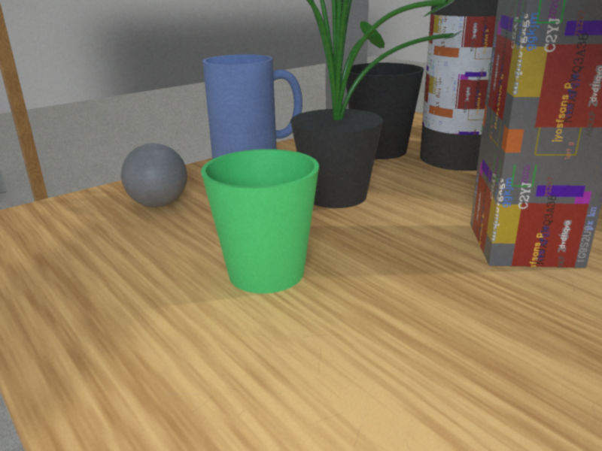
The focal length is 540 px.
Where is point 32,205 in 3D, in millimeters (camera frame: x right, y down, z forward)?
(-258, -19, 515)

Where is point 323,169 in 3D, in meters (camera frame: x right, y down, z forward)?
(0.020, -0.049, 0.472)

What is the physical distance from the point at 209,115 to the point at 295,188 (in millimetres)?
284

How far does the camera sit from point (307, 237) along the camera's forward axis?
36.5cm

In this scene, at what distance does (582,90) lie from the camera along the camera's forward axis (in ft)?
1.092

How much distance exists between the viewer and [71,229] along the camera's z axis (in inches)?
18.29

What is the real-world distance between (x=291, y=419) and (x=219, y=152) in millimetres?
376

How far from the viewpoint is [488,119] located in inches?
15.68

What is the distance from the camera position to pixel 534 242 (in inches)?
14.95

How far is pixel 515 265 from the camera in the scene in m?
0.389

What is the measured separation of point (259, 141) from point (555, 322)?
1.159 feet

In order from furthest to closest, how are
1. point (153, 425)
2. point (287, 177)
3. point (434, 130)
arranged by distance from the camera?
point (434, 130) → point (287, 177) → point (153, 425)

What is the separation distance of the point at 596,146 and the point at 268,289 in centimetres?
23.4

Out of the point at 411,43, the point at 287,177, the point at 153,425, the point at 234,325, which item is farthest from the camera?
the point at 411,43

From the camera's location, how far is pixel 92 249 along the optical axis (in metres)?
0.429

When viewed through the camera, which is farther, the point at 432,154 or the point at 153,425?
the point at 432,154

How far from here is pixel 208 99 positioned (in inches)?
22.39

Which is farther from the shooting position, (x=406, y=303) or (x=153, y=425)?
(x=406, y=303)

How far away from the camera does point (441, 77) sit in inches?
21.60

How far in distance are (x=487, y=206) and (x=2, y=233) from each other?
0.401 m

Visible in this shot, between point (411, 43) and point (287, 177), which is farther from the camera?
point (411, 43)

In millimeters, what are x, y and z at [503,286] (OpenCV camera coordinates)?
(139, 42, 366)

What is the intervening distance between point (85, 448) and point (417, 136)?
21.96 inches
